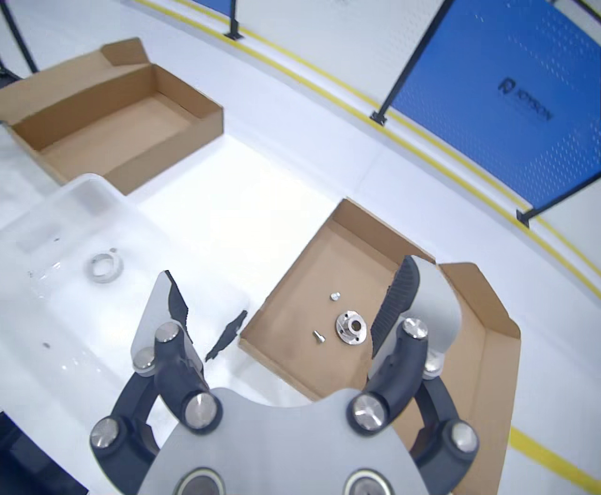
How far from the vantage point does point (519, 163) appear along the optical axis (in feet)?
4.600

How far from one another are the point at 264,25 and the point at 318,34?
18.91 inches

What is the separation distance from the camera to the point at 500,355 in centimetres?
40.8

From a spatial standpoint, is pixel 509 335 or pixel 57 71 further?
pixel 57 71

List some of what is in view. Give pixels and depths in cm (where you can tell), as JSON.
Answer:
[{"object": "ring", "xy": [104, 266]}, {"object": "metal flange", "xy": [351, 326], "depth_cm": 36.8}]

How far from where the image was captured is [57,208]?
29.7cm

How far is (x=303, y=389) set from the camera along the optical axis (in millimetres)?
296

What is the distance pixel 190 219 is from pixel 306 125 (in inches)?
58.21

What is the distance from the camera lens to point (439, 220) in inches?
58.44

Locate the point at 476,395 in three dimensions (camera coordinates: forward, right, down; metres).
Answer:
(0.383, 0.340, 0.257)

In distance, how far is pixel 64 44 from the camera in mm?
1404

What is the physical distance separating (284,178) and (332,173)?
104.2cm

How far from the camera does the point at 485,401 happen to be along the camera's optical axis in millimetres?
372

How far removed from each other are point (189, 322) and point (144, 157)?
29.4 cm

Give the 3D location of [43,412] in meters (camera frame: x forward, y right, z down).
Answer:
(0.254, -0.296, 0.194)

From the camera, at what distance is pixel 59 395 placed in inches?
10.50

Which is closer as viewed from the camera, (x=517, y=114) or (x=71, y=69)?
(x=71, y=69)
